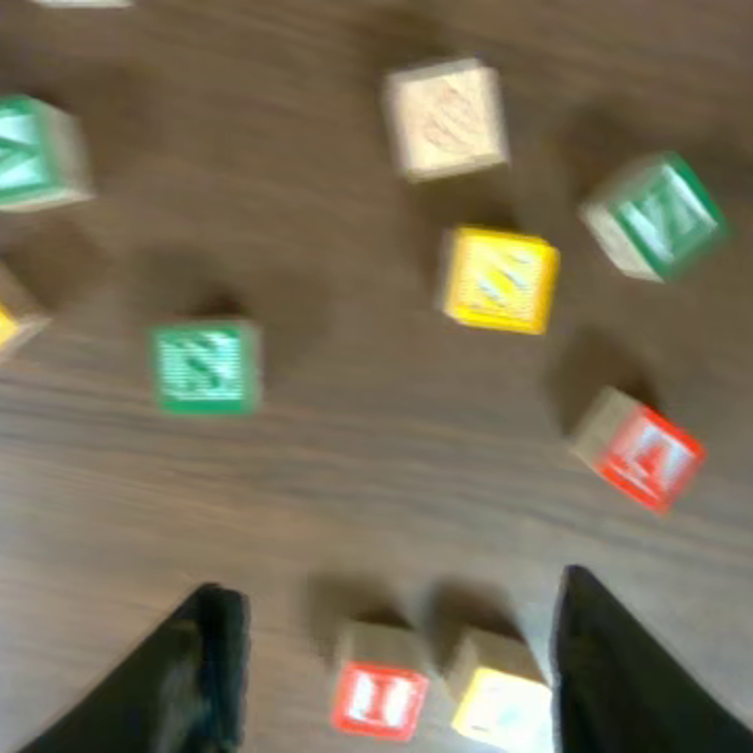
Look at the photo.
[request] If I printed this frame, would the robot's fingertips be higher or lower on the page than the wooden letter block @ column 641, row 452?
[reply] Lower.
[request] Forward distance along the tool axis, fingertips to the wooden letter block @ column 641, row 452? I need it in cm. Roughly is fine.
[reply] 14cm.
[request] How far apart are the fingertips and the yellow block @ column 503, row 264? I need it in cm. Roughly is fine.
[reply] 16cm.
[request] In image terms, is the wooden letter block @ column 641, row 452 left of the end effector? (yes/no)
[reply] No.
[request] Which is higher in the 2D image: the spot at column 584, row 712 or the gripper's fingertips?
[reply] The gripper's fingertips.
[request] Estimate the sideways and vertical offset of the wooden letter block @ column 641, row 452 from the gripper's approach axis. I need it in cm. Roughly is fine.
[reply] Right: 10cm, down: 6cm.
